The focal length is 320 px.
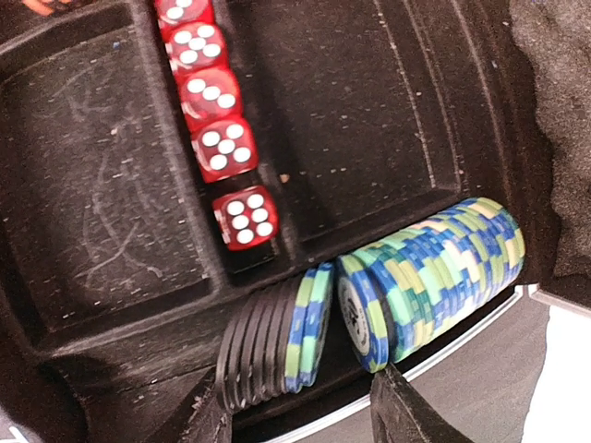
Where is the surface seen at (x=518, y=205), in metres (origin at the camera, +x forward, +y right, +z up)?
(0.099, 0.083, 0.005)

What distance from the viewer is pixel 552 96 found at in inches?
3.39

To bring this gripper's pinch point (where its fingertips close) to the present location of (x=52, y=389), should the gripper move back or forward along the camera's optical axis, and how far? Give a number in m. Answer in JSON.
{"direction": "back", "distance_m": 0.020}

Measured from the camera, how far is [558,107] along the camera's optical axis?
0.086 meters

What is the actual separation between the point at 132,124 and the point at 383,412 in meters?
0.120

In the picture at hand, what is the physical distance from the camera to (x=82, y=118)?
0.270ft

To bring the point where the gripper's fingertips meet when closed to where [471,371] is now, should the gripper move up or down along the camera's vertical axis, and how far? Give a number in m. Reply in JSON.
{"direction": "down", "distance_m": 0.039}

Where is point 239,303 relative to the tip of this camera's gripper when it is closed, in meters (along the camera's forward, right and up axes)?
(0.005, -0.020, 0.025)

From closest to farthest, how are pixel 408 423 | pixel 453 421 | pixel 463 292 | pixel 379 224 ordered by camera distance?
1. pixel 408 423
2. pixel 463 292
3. pixel 379 224
4. pixel 453 421

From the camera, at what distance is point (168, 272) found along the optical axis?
96 mm

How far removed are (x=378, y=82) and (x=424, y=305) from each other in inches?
3.29

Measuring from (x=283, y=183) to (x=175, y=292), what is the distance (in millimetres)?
51

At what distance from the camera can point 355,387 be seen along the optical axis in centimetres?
9.7

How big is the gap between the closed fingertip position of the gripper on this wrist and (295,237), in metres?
0.047

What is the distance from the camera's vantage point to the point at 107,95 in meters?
0.084

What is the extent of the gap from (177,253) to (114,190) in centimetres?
2.9

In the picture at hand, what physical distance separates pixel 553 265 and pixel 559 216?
0.86 inches

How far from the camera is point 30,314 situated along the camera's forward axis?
0.250 ft

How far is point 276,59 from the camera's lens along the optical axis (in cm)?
10.0

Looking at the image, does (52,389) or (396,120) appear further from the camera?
(396,120)

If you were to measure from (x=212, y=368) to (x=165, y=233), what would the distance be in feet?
0.148

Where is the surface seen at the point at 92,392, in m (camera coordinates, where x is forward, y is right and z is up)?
(0.089, -0.078, -0.066)

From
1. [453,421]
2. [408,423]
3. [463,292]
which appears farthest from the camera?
[453,421]

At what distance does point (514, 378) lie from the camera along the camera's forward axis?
173 mm

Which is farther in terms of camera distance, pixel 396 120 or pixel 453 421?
pixel 453 421

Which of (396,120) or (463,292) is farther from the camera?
(396,120)

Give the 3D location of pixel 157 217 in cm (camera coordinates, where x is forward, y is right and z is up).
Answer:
(9.3, -4.4, 0.1)
